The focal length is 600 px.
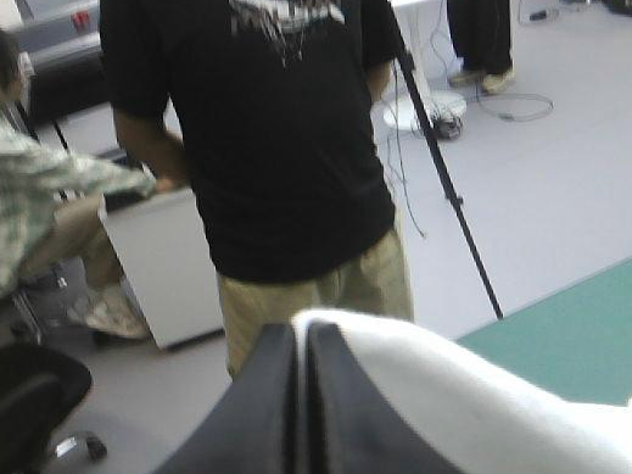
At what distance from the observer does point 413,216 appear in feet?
8.876

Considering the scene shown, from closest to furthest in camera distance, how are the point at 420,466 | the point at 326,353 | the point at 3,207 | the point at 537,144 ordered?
1. the point at 420,466
2. the point at 326,353
3. the point at 3,207
4. the point at 537,144

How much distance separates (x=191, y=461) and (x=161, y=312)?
2.269 metres

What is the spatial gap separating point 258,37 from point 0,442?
121.3 centimetres

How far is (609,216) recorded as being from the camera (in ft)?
7.884

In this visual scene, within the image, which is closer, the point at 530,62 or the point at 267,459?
the point at 267,459

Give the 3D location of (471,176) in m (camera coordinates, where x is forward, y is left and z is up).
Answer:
(2.896, -0.743, 0.293)

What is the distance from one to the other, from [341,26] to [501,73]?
2.893 metres

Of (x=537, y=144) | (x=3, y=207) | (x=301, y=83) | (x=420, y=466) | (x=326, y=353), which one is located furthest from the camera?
(x=537, y=144)

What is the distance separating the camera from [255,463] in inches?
2.83

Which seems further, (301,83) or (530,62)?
(530,62)

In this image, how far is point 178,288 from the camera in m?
2.227

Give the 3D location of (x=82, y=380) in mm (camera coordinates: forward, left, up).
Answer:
(1741, 671, -412)

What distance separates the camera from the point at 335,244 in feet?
3.400

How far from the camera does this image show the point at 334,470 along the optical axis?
7.1 centimetres

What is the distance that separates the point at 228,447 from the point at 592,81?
3.813 metres

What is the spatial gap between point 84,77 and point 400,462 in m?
2.653

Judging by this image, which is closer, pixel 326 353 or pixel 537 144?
pixel 326 353

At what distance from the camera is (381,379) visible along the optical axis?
0.127m

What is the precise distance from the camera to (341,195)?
1.000 m

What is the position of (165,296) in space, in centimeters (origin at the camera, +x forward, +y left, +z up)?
(223.2, 56.0, -22.1)

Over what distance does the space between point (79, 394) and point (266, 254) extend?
39.49 inches

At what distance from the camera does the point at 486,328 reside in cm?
86.5
